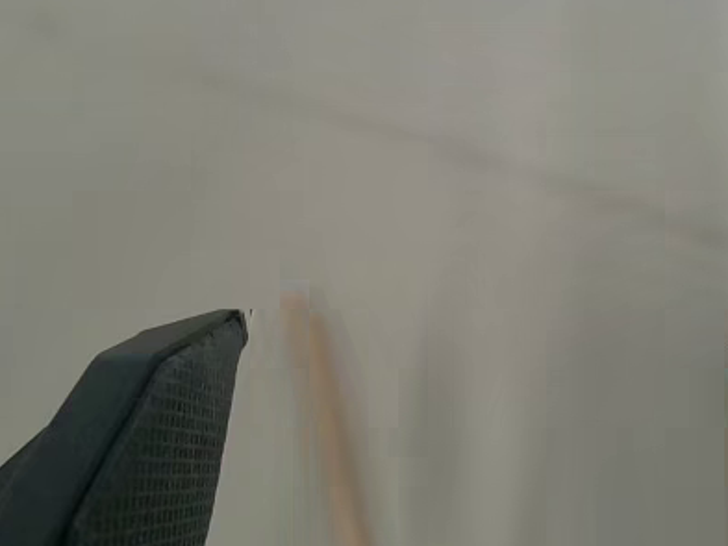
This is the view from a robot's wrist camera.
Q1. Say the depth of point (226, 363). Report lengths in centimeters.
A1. Roughly 9.8 cm.

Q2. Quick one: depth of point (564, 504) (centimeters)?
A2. About 19.7 cm from the camera.

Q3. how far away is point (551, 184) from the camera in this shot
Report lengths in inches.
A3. Roughly 9.8 in from the viewpoint.

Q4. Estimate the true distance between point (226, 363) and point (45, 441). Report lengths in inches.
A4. My estimate is 1.3 in.

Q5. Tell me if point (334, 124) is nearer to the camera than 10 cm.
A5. no

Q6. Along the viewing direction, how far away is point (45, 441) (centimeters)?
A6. Looks like 6.7 cm.

